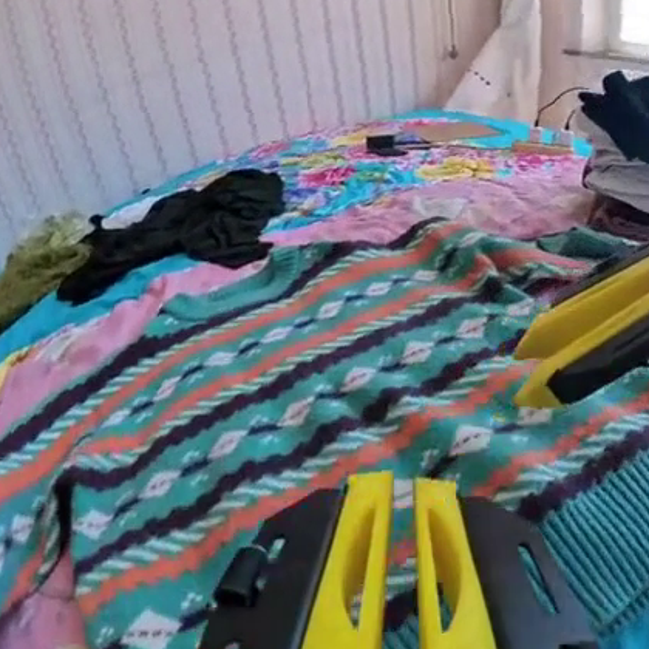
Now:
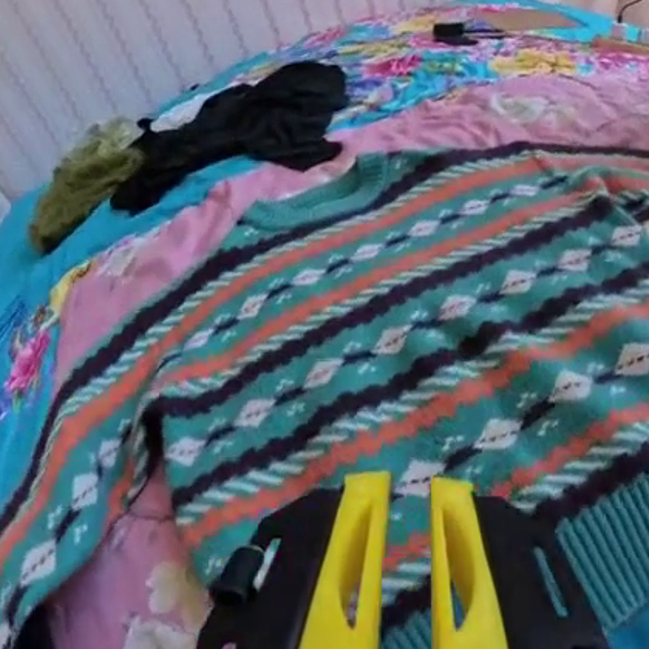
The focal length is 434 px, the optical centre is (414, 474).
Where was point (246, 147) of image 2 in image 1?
[186, 246]
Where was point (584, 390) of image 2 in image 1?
[484, 440]
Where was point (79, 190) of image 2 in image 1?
[29, 278]
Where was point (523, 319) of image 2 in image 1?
[422, 384]
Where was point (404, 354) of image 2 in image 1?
[306, 424]
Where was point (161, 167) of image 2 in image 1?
[106, 262]
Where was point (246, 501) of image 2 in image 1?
[144, 569]
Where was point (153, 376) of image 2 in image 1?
[69, 452]
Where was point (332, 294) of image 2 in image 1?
[242, 373]
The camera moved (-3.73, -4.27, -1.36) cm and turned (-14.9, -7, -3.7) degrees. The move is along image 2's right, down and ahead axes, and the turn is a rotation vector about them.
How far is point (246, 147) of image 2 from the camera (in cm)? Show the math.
Match in image 1: (186, 246)
Lens distortion: too large to triangulate
Depth ~ 64.6 cm
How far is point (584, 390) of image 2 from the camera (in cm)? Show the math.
Match in image 1: (484, 440)
Lens distortion: too large to triangulate
Depth ~ 34.6 cm
